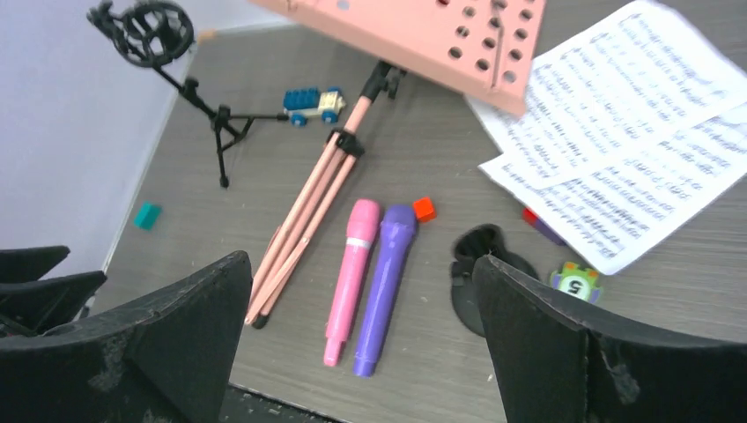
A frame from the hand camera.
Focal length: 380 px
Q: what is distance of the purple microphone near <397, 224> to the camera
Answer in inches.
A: 20
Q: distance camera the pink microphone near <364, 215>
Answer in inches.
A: 21
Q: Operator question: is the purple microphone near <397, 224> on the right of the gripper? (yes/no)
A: yes
